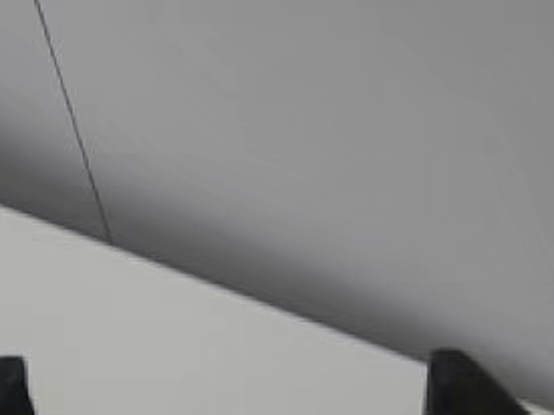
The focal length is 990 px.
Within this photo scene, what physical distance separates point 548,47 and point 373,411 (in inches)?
8.23

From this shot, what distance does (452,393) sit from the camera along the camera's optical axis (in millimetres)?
105

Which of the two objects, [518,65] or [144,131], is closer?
[518,65]

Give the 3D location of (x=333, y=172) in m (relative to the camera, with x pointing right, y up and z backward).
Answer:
(0.028, 0.017, -0.487)

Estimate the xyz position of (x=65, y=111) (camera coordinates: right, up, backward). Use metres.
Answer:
(-0.127, 0.058, -0.589)

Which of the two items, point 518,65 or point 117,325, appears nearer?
point 518,65

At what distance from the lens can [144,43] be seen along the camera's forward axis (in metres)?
0.50

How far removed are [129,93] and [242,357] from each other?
0.511ft

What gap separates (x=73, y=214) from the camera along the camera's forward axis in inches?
26.63

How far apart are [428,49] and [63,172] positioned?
0.32 m

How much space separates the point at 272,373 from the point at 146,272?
0.11 meters

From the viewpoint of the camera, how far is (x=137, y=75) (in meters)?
0.52

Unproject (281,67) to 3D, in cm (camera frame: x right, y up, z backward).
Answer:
(0.2, 6.4, -45.5)

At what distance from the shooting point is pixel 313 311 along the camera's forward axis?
0.58 metres

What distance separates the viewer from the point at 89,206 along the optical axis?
654mm

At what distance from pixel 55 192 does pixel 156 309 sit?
0.15m

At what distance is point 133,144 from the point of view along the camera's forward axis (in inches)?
22.43

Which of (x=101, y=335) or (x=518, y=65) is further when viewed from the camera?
(x=101, y=335)

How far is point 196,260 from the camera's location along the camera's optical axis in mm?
619

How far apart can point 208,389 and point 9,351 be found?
0.395 ft

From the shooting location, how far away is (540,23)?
0.36 m
